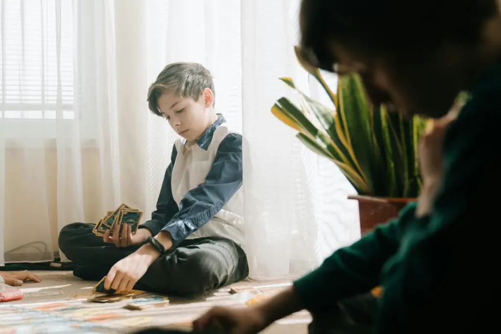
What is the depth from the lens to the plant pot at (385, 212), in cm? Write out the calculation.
Edge pixels: (359, 219), (415, 198)
True size across the line of sight ≈ 10.8 cm
Size in pixels = √((415 - 359)² + (219 - 198)²) = 60 px
Focal length ≈ 510 px
Depth = focal length · true size / size in pixels = 510 · 10.8 / 60 = 91.8 cm
